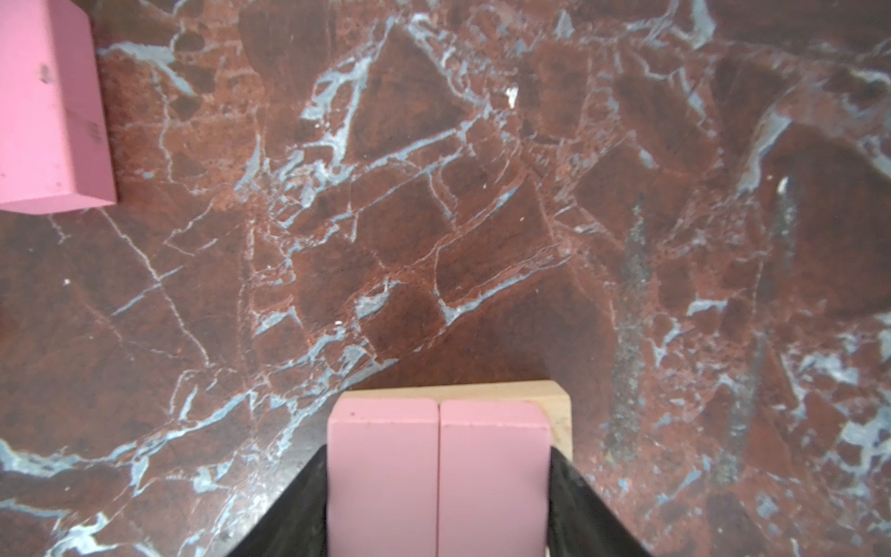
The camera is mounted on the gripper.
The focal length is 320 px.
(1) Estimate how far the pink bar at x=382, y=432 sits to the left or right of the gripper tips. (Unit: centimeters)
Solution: 1.3 cm to the left
